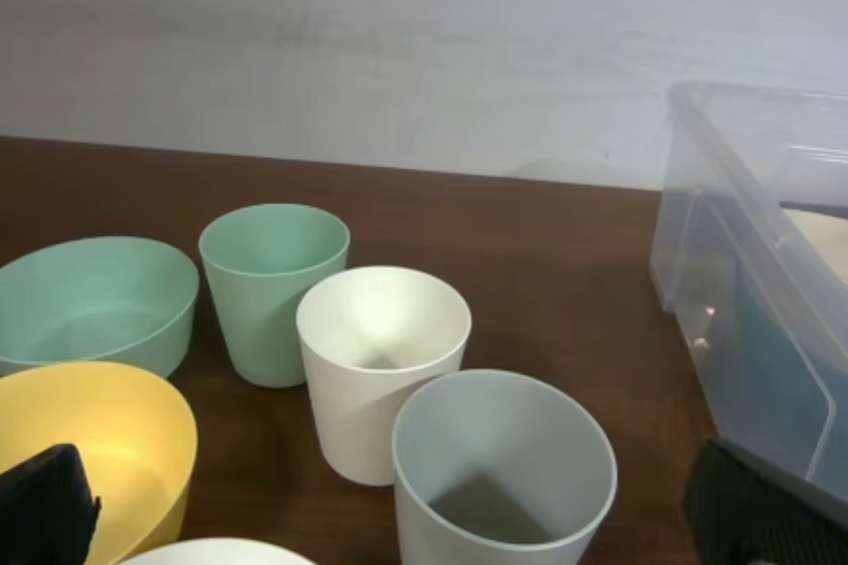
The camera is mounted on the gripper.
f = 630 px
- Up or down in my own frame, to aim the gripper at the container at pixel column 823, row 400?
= down
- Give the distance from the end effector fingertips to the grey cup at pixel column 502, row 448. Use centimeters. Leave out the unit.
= 17.7
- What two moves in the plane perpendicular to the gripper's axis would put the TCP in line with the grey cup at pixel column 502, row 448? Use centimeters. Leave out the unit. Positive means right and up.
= (4.5, -11.5)
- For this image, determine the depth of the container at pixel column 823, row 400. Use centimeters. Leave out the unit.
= 21.7
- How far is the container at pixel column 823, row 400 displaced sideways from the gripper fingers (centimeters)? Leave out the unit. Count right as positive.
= 15.0
